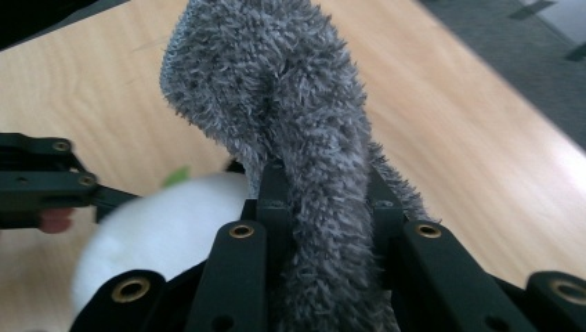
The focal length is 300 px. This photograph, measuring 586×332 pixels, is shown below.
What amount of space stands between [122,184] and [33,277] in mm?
88

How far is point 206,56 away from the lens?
0.312ft

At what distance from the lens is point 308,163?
8.3 centimetres

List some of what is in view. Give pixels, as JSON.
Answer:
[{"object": "panda", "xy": [165, 242]}]

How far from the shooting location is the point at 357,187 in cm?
8.0

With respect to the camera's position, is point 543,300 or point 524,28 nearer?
point 543,300

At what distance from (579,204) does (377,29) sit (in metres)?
0.235

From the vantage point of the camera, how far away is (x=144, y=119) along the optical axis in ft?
0.885

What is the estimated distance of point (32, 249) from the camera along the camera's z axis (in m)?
0.227

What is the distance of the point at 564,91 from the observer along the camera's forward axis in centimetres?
104.8

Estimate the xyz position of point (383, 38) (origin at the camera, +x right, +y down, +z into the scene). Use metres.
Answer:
(0.094, -0.132, 0.307)

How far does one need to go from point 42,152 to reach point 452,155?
0.286 metres

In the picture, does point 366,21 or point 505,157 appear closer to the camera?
point 505,157

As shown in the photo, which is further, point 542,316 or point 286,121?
point 286,121

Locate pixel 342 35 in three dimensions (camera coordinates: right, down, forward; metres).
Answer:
(0.052, -0.136, 0.308)

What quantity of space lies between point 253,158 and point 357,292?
50 mm

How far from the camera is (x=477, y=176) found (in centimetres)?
24.9

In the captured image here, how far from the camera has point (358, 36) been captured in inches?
12.10
